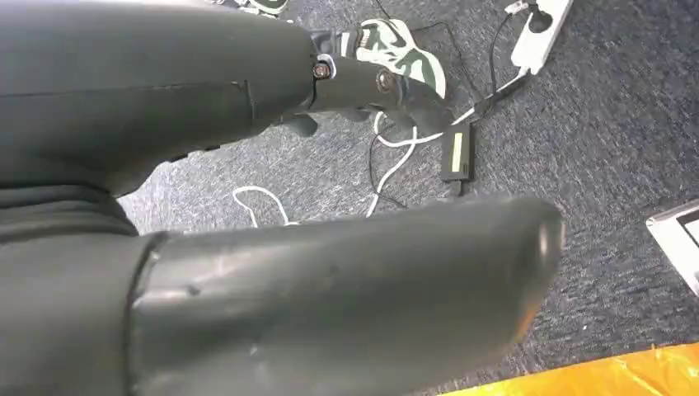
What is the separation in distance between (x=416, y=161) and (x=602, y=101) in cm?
30.9

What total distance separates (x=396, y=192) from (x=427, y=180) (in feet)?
0.22

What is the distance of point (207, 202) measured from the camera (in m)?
1.04

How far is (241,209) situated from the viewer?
3.153ft

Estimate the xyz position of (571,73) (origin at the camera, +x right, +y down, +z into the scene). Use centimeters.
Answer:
(34.3, -20.2, 55.5)

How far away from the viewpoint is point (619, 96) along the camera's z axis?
513 mm

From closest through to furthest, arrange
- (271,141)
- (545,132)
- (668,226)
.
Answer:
(668,226) < (545,132) < (271,141)

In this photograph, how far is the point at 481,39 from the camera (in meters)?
0.66

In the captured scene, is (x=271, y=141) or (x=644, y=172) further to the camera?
(x=271, y=141)

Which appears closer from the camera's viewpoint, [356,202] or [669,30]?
[669,30]

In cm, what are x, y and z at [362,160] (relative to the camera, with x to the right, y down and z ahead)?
(1.5, -8.5, 76.7)

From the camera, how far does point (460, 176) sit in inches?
23.74

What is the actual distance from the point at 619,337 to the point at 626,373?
0.138 feet

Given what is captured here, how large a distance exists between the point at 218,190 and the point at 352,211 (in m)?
0.48

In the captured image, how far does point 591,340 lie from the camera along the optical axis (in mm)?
461

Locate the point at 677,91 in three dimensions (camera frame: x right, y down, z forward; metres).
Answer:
(0.443, -0.150, 0.481)

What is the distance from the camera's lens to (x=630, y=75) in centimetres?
51.5

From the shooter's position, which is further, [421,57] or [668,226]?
[421,57]

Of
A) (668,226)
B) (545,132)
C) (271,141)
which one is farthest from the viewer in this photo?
(271,141)

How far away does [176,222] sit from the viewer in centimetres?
111.3

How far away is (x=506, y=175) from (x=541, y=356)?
0.27 m

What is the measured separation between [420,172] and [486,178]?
0.425 feet

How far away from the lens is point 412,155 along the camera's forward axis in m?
0.69
